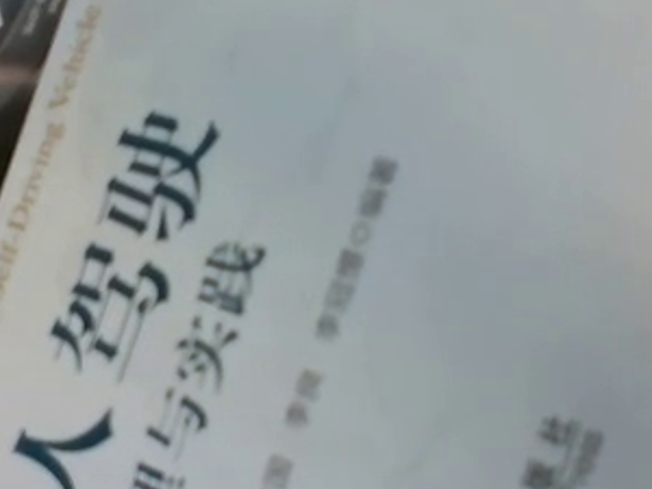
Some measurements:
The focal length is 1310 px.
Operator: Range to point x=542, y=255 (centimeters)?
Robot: 12.3 centimeters
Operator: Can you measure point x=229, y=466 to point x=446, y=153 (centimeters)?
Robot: 3.8 centimeters
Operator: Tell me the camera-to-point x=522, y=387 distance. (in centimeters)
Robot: 12.1 centimeters
